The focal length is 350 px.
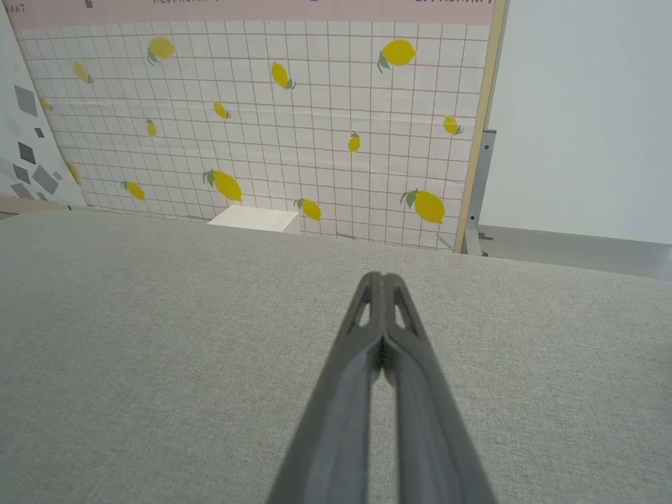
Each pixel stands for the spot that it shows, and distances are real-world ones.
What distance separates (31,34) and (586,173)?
5.204 ft

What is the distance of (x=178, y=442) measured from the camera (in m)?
0.23

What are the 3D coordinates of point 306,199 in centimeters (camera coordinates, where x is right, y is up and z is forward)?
(-8.1, 14.9, 100.6)

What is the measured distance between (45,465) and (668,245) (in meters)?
1.37

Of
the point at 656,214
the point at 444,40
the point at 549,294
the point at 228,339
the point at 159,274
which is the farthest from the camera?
the point at 656,214

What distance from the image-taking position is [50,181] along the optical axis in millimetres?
1272

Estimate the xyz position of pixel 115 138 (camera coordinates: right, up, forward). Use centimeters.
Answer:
(-66.2, 34.3, 108.9)

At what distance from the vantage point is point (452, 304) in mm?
328

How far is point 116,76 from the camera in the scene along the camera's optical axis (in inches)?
38.35

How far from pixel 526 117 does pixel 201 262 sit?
88.7 cm

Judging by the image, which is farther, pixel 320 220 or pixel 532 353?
pixel 320 220

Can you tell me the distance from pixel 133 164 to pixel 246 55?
539 mm

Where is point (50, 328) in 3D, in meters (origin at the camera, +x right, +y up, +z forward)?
(-0.253, -0.068, 0.324)

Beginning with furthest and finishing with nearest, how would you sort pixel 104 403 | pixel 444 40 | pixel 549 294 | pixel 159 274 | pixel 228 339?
pixel 444 40
pixel 159 274
pixel 549 294
pixel 228 339
pixel 104 403

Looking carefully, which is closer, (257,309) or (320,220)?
(257,309)

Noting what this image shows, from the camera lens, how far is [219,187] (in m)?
1.07

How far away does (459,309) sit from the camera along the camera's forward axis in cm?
32.2

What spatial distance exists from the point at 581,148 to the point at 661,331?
0.77m

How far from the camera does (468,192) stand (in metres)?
0.85

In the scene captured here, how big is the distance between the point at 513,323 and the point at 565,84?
0.81 m

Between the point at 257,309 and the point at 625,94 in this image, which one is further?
the point at 625,94

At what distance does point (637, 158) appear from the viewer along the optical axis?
833 millimetres

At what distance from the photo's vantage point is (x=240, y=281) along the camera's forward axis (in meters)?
0.38
